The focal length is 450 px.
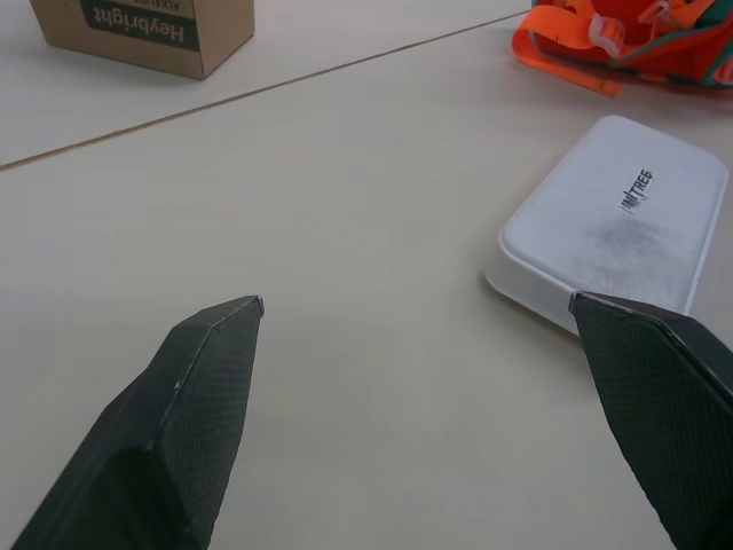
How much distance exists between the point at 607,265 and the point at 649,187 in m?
0.07

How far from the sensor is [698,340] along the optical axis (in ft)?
0.22

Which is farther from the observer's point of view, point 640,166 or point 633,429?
point 640,166

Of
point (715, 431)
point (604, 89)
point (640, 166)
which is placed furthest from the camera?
point (604, 89)

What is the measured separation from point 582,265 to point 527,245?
0.86 inches

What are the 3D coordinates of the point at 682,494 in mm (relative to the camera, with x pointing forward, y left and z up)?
(66, -47, -32)

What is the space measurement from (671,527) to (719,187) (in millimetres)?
227

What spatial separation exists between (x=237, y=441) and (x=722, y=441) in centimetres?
7.4

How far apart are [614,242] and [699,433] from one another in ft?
0.46

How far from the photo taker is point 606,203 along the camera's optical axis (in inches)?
7.95

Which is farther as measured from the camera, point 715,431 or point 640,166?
point 640,166

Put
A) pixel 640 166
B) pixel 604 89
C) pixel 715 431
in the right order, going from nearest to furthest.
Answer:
1. pixel 715 431
2. pixel 640 166
3. pixel 604 89

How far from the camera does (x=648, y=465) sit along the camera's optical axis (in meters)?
0.07

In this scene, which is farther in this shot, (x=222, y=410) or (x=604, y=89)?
(x=604, y=89)

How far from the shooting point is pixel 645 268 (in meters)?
0.18

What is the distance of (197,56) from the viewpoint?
0.902ft

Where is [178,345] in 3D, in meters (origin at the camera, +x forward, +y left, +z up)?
(0.071, 0.030, -0.011)

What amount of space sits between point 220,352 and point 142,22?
0.891 ft

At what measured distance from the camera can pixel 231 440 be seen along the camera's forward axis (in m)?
0.08

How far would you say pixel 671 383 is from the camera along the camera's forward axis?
0.07 m

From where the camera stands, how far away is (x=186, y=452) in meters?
0.06

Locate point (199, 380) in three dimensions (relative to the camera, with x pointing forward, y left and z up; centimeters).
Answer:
(6.7, 2.5, -1.5)

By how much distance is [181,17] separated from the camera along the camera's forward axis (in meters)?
0.26
